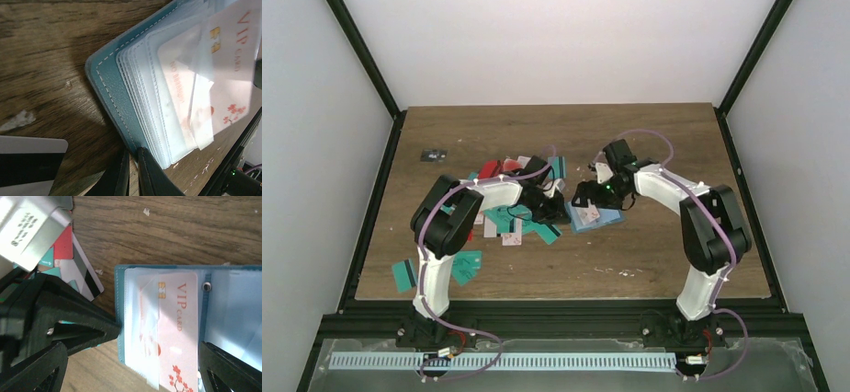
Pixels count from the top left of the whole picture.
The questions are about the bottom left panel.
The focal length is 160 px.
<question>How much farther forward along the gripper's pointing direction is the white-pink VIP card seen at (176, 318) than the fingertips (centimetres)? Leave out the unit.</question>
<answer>2.0</answer>
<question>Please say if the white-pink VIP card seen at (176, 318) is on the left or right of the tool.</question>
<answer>right</answer>
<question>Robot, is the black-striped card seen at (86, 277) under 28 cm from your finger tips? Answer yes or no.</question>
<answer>yes</answer>
